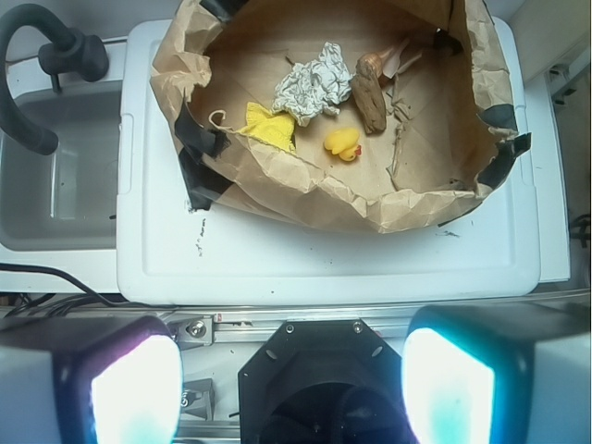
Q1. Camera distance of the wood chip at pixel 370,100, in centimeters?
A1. 26.7

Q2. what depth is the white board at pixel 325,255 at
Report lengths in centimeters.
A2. 28.8

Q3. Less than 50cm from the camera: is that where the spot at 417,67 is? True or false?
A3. true

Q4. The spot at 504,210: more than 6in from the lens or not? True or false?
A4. true

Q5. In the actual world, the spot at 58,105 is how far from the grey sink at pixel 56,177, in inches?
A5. 3.2

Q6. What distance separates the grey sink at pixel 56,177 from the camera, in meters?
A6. 0.322

